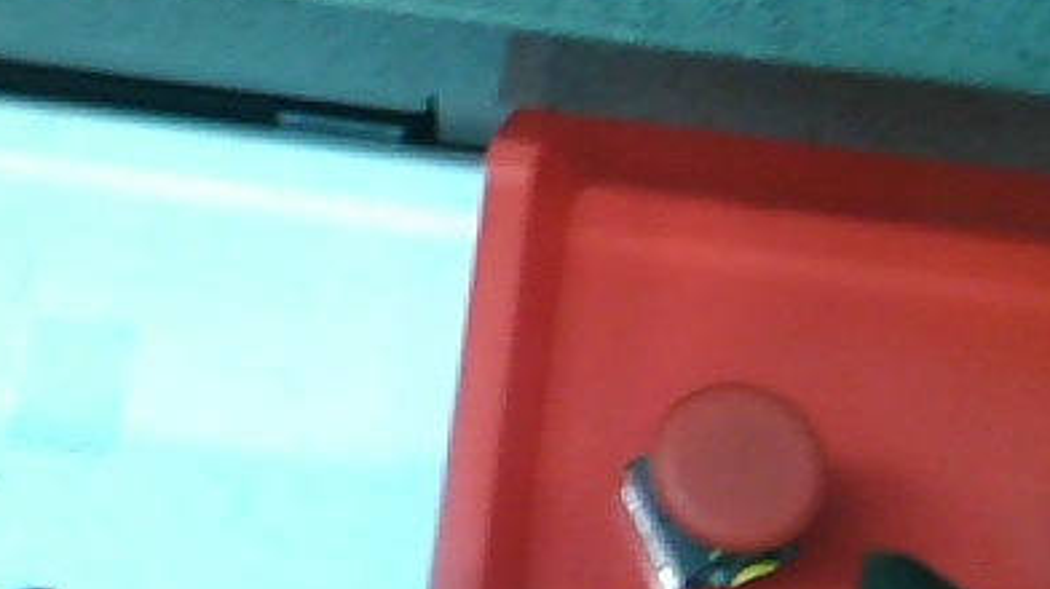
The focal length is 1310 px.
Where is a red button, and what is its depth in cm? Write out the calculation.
Position in the image: (737, 464)
Edge pixels: (652, 468), (823, 468)
Size in pixels = 823 - 652 = 171 px
Physical size: about 3.6 cm
Depth = focal length * physical size / size in pixels = 1310 * 3.6 / 171 = 27.6 cm
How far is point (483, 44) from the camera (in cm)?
31.2
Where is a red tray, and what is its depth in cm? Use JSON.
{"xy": [1048, 373], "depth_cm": 36.3}
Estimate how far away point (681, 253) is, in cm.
38.0
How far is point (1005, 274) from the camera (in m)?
0.371
